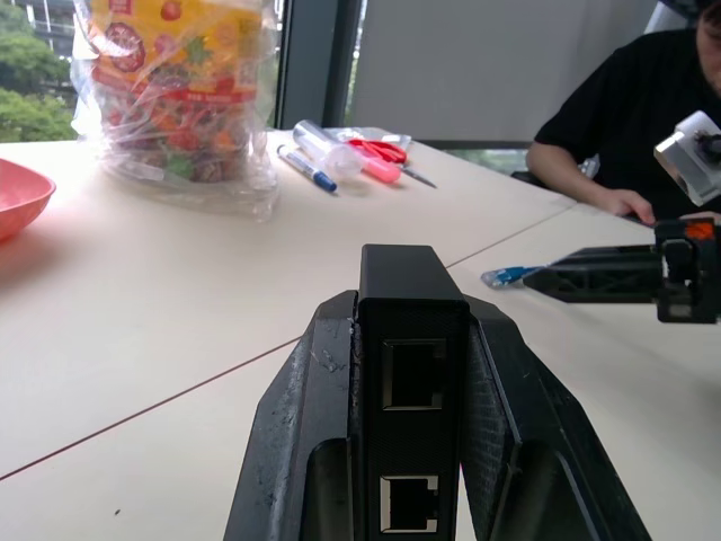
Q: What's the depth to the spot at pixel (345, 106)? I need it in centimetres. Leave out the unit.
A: 96.5
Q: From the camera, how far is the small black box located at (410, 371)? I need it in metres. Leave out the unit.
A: 0.077
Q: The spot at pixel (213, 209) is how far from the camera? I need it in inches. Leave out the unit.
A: 14.4
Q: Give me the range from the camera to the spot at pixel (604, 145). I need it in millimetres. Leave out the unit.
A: 876
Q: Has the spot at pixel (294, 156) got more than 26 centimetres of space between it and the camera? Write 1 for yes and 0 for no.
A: 1
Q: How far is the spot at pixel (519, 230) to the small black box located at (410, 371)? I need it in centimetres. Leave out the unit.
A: 43.2
